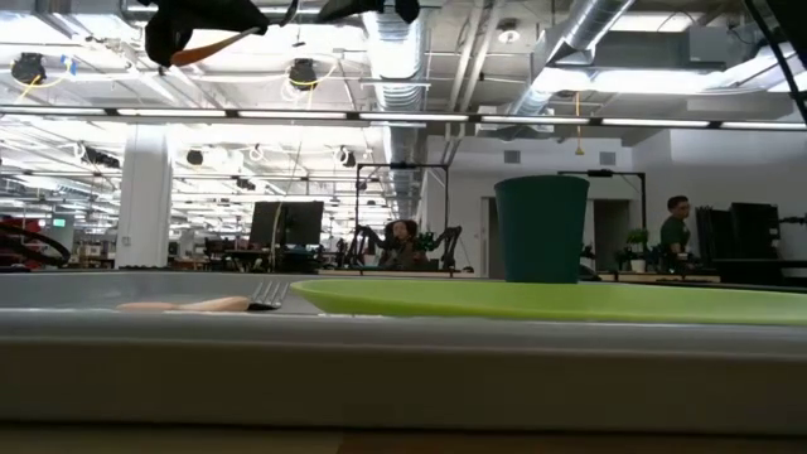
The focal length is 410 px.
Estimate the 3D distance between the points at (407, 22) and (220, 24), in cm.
19.2
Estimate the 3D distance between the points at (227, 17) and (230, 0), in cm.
1.7
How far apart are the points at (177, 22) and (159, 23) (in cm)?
3.1
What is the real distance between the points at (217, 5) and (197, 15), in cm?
2.3
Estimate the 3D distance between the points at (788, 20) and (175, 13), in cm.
56.6
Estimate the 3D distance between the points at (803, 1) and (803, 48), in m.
0.041
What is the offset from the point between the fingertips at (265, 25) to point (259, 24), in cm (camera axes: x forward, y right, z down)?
-0.8, -0.3, 0.3
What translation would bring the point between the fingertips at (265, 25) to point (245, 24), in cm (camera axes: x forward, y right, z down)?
-1.1, -1.5, 0.4
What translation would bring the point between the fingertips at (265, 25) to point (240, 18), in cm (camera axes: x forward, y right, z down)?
-1.8, -1.7, 0.2
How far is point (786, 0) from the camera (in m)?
0.375
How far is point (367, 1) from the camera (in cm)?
42.7
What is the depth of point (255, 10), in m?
0.389
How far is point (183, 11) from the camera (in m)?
0.368
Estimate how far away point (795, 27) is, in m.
0.378
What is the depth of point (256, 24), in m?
0.390
